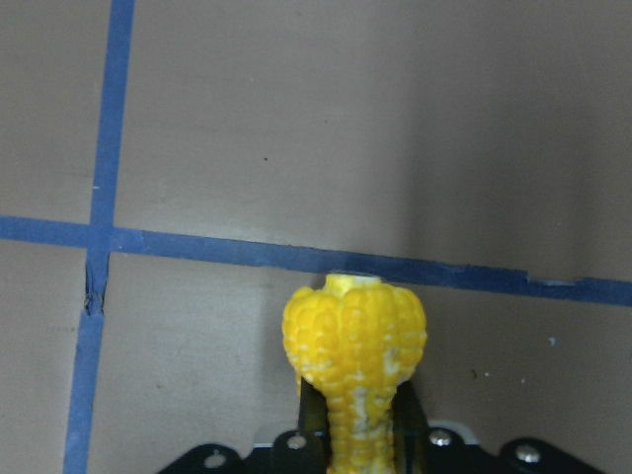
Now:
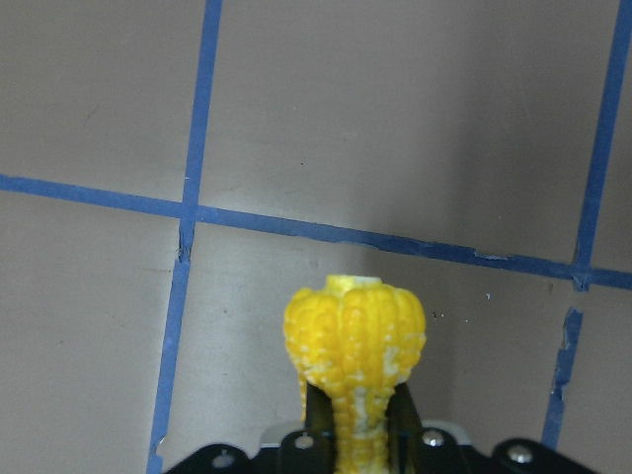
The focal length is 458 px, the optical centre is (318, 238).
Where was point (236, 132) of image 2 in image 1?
[167, 118]
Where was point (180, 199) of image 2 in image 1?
[86, 220]
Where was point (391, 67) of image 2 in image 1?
[389, 16]
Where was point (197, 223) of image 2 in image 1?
[113, 254]
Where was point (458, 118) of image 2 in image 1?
[489, 83]
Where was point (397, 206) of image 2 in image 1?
[409, 215]
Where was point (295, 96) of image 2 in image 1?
[252, 62]
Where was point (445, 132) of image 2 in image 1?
[472, 105]
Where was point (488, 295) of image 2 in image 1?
[552, 340]
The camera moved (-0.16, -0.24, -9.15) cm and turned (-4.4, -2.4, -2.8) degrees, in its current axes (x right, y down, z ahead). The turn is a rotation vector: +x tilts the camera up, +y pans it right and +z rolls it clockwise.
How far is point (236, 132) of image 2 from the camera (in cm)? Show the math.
In image 1: (167, 118)
Lens distortion: small
Corrected for the turn = (167, 118) rotated by (4.4, 2.4, 2.8) degrees = (192, 74)
Shift in y = 74 − 132 = -58 px
Pixels from centre = 74 − 238 = -164 px
Depth = (focal length × move down − pixels from centre × move ahead) ÷ shift = (458 × (-0.24) − (-164) × (-9.15)) ÷ (-58) = (-109.92 − 1500.6) ÷ (-58) = -1610.52 ÷ (-58) = 27.8 cm
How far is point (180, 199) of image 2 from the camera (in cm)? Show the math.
In image 1: (86, 220)
Lens distortion: small
Corrected for the turn = (86, 220) rotated by (4.4, 2.4, 2.8) degrees = (110, 175)
Shift in x = 110 − 180 = -70 px
Pixels from centre = 110 − 318 = -208 px
Depth = (focal length × move right − pixels from centre × move ahead) ÷ shift = (458 × (-0.16) − (-208) × (-9.15)) ÷ (-70) = (-73.28 − 1903.2) ÷ (-70) = -1976.48 ÷ (-70) = 28.2 cm
